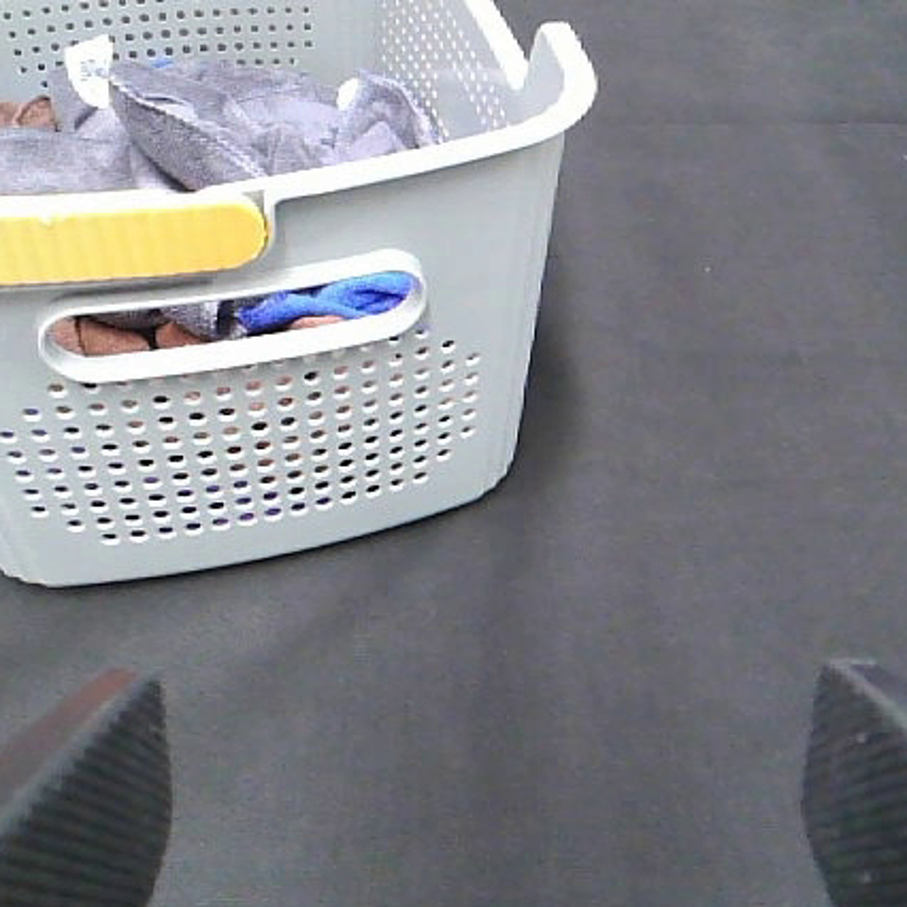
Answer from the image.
In the hand cam, gripper up or down to aim squarely at the yellow handle grip located at (x=43, y=243)?
Looks like up.
Tell me the sideways distance I'd have to cover to line up with the yellow handle grip located at (x=43, y=243). Measure in cm. A rough figure will do.
Estimate: 12 centimeters left.
Depth of the yellow handle grip located at (x=43, y=243) from the viewer in cm? A rough figure will do.
The depth is 29 centimeters.
